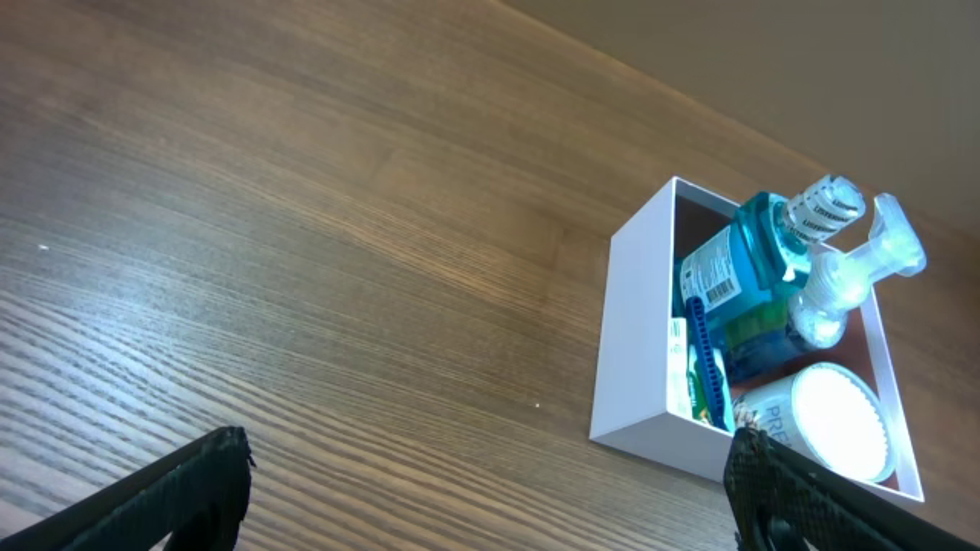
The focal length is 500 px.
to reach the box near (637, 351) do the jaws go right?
Yep.
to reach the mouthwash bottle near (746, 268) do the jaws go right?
Yep.
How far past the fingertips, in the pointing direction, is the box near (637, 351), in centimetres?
Roughly 20.8cm ahead of the tips.
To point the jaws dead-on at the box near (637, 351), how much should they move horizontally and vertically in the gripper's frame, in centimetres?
It's 9.9cm to the right and 12.0cm down.
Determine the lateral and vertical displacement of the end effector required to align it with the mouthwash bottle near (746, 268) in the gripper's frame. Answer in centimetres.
Shift 17.7cm to the right and 7.4cm down.
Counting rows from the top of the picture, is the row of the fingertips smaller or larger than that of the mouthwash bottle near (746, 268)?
The row number is larger for the fingertips.
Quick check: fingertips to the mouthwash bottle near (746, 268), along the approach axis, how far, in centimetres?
Estimated 24.0cm.
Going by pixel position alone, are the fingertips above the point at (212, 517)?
Yep.
